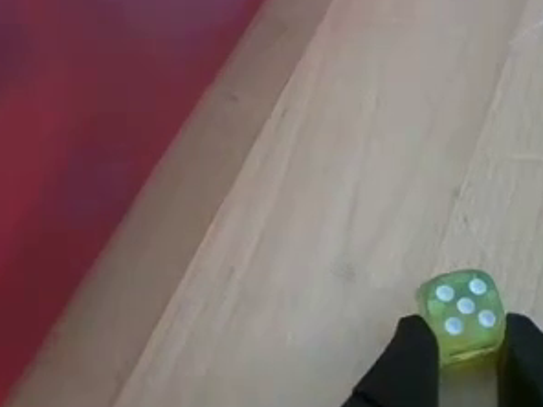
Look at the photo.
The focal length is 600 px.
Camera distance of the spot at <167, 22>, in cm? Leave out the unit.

11.3

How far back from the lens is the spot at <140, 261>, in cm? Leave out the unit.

12.7

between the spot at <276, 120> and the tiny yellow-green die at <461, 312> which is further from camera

spot at <276, 120>

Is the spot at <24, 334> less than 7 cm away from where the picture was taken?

No.

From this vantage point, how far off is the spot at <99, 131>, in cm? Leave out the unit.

10.7

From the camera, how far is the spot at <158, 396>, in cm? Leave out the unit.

11.3

